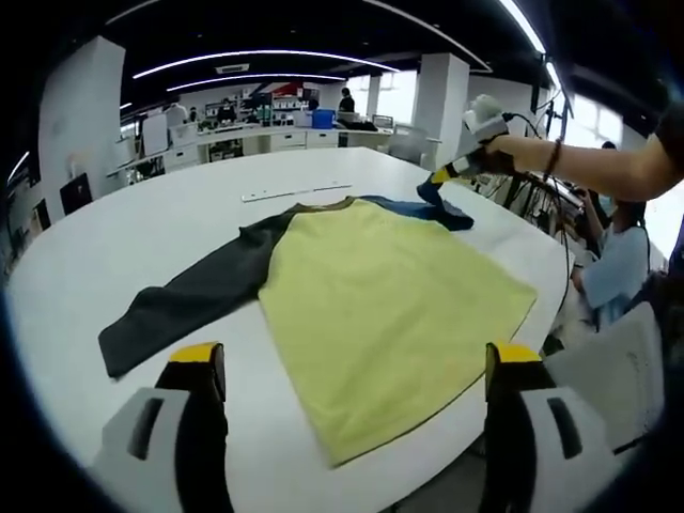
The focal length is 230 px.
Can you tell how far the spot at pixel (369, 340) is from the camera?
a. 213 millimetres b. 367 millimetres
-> a. 213 millimetres
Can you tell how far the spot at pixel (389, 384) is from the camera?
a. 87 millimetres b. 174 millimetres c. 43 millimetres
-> b. 174 millimetres
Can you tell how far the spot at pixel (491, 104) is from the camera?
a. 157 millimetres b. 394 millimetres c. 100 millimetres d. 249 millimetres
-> d. 249 millimetres
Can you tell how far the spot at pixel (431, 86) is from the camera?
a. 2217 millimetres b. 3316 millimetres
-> b. 3316 millimetres
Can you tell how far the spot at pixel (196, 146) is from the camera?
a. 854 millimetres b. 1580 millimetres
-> b. 1580 millimetres
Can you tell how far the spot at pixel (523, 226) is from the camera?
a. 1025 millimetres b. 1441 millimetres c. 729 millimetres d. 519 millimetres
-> d. 519 millimetres
